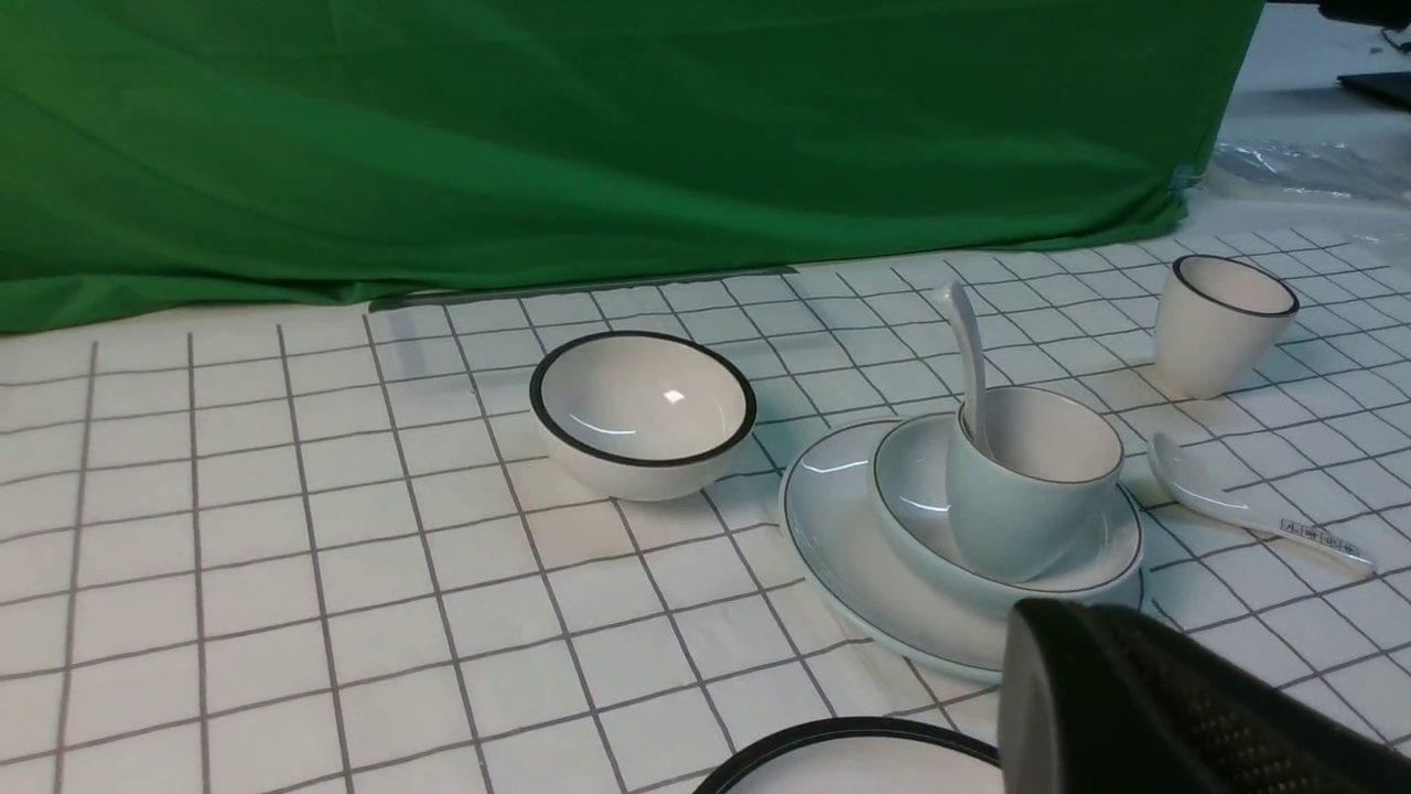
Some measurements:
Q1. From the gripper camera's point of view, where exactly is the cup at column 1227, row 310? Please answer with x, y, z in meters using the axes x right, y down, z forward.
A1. [0.313, -0.060, 0.605]

